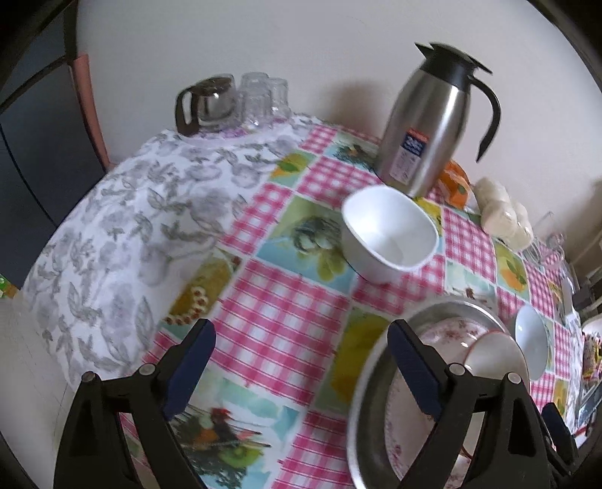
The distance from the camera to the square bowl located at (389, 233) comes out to 0.295 metres.
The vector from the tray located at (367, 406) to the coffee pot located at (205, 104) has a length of 0.533 metres.
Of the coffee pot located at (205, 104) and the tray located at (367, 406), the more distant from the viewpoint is the coffee pot.
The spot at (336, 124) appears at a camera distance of 0.477 metres.
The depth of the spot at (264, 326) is 0.222 metres.
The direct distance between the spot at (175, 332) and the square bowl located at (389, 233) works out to 0.287 metres.
